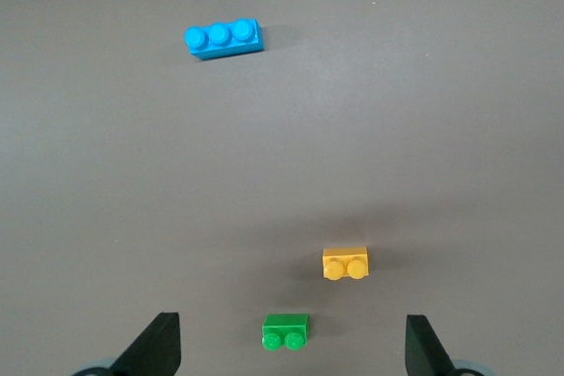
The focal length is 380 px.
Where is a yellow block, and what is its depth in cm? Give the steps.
Location: (345, 263)
Endpoints: (323, 264), (368, 262)
Size in pixels = √((368 − 323)² + (264 − 262)²) = 45 px
True size ≈ 6.3 cm
Depth = focal length × true size ÷ size in pixels = 380 × 6.3 ÷ 45 = 53.2 cm
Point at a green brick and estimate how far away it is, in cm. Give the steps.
Location: (285, 332)
Endpoints: (262, 332), (308, 332)
Size in pixels = 308 − 262 = 46 px
True size ≈ 6.5 cm
Depth = focal length × true size ÷ size in pixels = 380 × 6.5 ÷ 46 = 53.7 cm
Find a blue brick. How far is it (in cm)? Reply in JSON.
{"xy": [224, 39], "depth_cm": 48.7}
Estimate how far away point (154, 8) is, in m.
0.53
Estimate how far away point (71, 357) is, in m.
0.61
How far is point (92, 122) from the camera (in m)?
0.56
